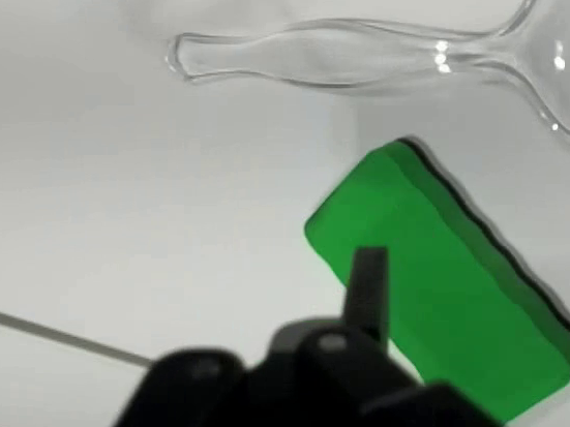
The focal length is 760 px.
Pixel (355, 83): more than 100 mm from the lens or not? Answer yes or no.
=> yes
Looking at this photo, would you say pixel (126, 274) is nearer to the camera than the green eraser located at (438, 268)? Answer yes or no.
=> no
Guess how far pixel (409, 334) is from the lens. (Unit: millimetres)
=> The camera is 273 mm from pixel (409, 334).
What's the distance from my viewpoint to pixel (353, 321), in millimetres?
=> It's about 128 mm away.
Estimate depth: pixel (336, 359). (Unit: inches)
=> Its depth is about 4.6 in.
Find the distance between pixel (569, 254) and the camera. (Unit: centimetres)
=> That's 24.4 cm.
